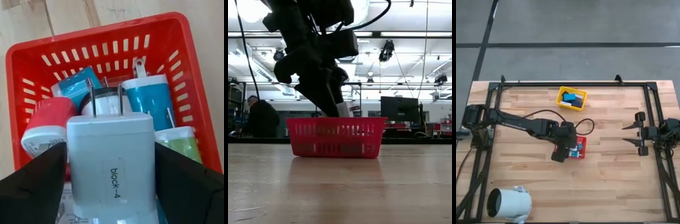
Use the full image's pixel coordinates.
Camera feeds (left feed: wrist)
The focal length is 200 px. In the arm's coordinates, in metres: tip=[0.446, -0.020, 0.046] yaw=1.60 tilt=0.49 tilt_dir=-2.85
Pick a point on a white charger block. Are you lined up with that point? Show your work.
White charger block: pixel (111, 158)
Going straight down, the gripper lands at: (109, 149)
Gap right in the image ≈ 0.002 m
Gap up in the image ≈ -0.003 m
Image right, in the arm's axes = (cos(yaw), sin(yaw)) = (cos(1.60), sin(1.60)) = (-0.029, 1.000)
Image up, in the arm's axes = (-sin(yaw), cos(yaw)) = (-1.000, -0.029)
Move = gap right × image right + gap up × image up = 0.002 × (-0.029, 1.000) + (-0.003) × (-1.000, -0.029) = (0.003, 0.002) m
Goal = tip + move = (0.446, -0.020) + (0.003, 0.002) = (0.449, -0.018) m
Distance to move = √(0.003² + 0.002²) = 0.004 m
Lined up (within 0.02 m)? 0.004 < 0.02, so yes
